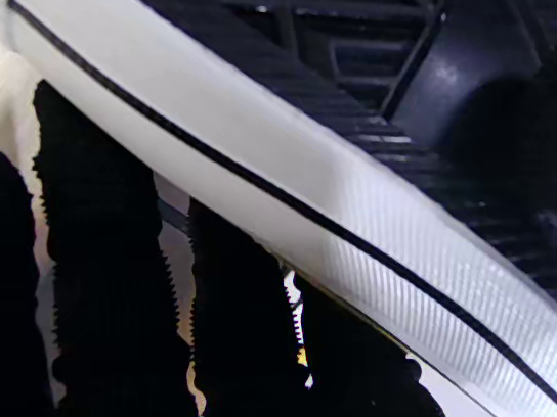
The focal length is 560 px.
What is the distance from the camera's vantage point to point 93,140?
9.2 cm

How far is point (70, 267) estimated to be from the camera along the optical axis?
0.296 ft

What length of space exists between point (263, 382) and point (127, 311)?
0.029m

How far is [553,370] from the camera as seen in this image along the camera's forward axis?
0.083 metres

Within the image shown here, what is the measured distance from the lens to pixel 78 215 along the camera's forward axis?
9.0cm

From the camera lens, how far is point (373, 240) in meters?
0.075

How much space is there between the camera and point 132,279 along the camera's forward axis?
0.091 meters

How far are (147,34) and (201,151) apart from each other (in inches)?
0.63

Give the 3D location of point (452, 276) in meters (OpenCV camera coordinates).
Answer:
(0.023, 0.009, 0.076)

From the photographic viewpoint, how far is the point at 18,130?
1.035 ft

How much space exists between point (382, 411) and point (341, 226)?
0.044 m

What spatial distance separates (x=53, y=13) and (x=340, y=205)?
43mm

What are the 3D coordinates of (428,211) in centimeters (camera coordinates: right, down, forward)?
(1.8, 0.0, 7.2)

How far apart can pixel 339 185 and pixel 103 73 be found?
33 mm

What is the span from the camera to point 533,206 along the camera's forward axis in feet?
0.253

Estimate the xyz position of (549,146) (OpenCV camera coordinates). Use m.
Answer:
(0.035, -0.008, 0.075)

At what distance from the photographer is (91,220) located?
9.0 cm
